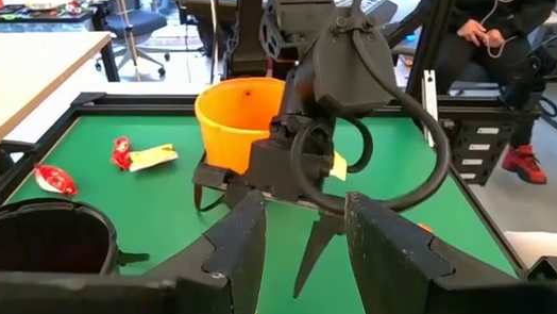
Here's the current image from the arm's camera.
Is the spot at pixel [162, 248] nearer than 57 centimetres to the camera or not? Write 1 for yes and 0 for no.
1
Taking depth into account, what's the distance between the spot at pixel [525, 200] and the spot at pixel [234, 99]?
around 187.4 centimetres
farther from camera: the spot at pixel [525, 200] or the spot at pixel [130, 259]?
the spot at pixel [525, 200]
What is the range offset of the spot at pixel [384, 20] behind the spot at pixel [469, 106]?
around 30.7 centimetres
Give the depth of the spot at pixel [234, 99] relative to the camera.
around 58.0 centimetres
